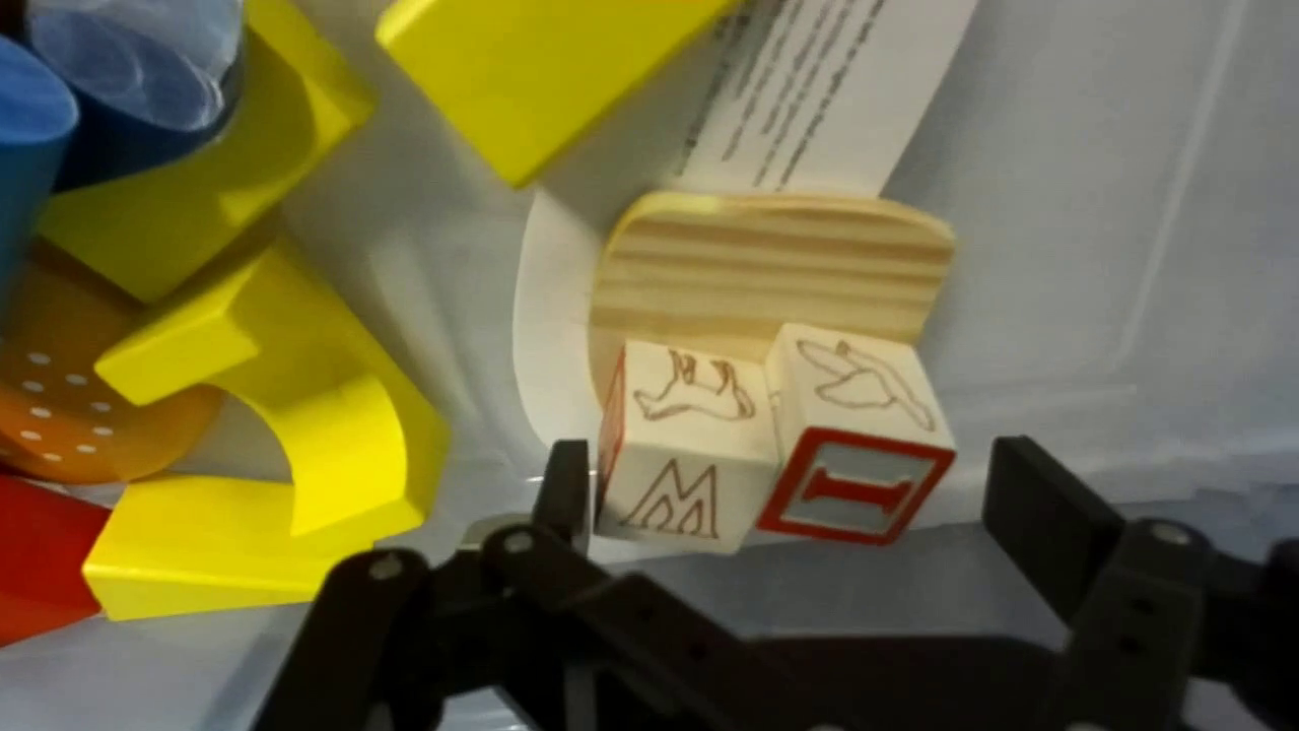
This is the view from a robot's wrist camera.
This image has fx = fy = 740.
Can you tell me whether the yellow arch block seen at (345, 436) or the bird cube seen at (857, 433) is closer to the camera?
the bird cube
To pick up the striped wooden block seen at (770, 265), how wide is it across? Use centimeters.
2.9 centimetres
Roughly how long would you say the striped wooden block seen at (770, 265) is? Use centimeters.
6.8 centimetres
Depth of the striped wooden block seen at (770, 265) from the viewer? Use centimeters.
14.3 centimetres
Distance of the bird cube seen at (857, 433) relative to the striped wooden block seen at (770, 265)? Use centimeters.
3.6 centimetres
The animal cube seen at (689, 448) is how far from the camera? Use centimeters.
13.3 centimetres
